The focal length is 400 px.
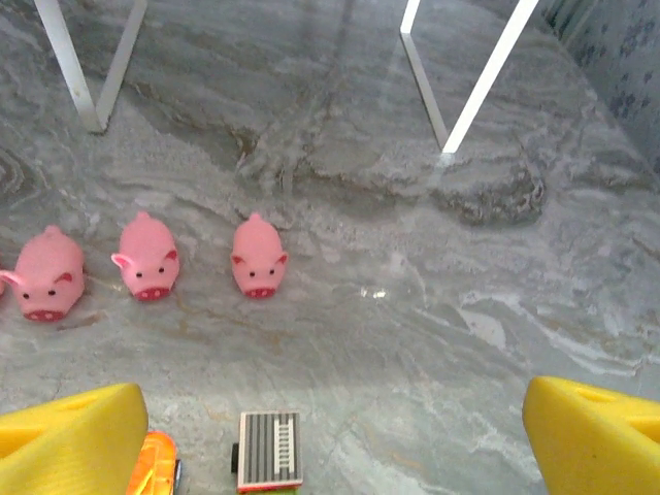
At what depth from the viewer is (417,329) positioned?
0.250 m

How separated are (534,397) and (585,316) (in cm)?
23.0

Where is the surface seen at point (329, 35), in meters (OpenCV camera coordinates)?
(-0.002, -0.230, 0.433)

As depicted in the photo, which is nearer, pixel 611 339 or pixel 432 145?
pixel 611 339

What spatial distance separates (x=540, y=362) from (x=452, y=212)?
12.3cm

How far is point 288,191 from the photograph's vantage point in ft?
0.971

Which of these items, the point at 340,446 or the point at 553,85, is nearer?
the point at 340,446

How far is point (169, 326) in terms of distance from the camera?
0.224 metres

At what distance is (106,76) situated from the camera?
333mm

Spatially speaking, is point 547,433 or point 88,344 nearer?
point 547,433

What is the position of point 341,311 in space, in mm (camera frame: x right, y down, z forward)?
(6, 39, 248)

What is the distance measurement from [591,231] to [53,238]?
15.01 inches

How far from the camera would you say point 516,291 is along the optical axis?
11.03 inches

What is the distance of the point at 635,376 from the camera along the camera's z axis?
0.844ft

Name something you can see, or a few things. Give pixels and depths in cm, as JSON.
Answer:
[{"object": "grey-topped toy", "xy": [270, 464], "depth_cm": 16.2}]

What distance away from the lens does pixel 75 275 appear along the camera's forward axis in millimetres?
211

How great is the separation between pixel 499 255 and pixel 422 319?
88 mm

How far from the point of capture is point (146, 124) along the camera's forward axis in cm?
31.0
